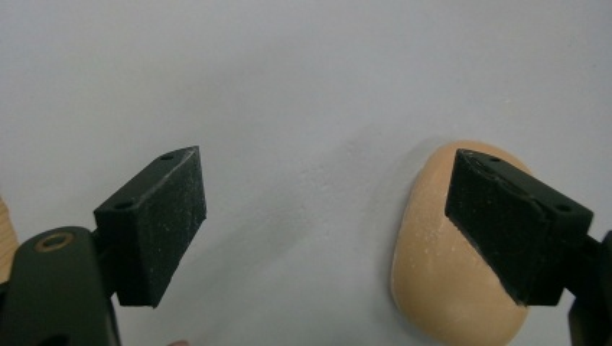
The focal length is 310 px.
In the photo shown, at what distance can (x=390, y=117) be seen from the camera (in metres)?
0.174

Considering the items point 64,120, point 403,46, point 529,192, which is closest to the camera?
point 529,192

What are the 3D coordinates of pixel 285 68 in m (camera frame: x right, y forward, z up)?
(-0.012, 0.179, 0.060)

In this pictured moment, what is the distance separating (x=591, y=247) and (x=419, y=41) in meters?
0.162

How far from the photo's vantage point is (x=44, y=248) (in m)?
0.065

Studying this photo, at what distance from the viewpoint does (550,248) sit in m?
0.067

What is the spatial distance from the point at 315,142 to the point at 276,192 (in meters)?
0.034

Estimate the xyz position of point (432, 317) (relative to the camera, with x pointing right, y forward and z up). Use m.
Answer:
(0.050, 0.123, -0.057)

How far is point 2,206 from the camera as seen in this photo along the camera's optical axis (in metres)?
0.140

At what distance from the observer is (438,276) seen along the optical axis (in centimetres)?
12.4

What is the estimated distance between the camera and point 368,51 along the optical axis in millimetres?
188

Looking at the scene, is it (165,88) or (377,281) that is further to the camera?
(165,88)

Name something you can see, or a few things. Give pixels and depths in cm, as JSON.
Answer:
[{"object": "potato", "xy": [449, 281], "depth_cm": 12.4}]

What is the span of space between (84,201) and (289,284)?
0.338ft

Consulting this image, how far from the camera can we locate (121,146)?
0.155 m

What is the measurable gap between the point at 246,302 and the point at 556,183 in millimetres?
174

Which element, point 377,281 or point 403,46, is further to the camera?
point 403,46

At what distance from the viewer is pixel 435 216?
0.437 ft
